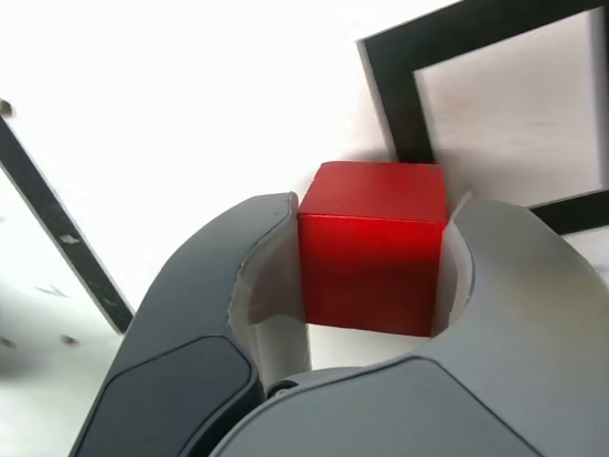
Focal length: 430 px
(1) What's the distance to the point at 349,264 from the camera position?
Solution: The z-distance from the camera to the point at 349,264 is 116 mm.
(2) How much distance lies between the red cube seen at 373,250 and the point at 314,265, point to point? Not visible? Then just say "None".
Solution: The 3D distance between the red cube seen at 373,250 and the point at 314,265 comes to 17 mm.
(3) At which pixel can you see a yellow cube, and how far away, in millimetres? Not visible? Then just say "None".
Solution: None
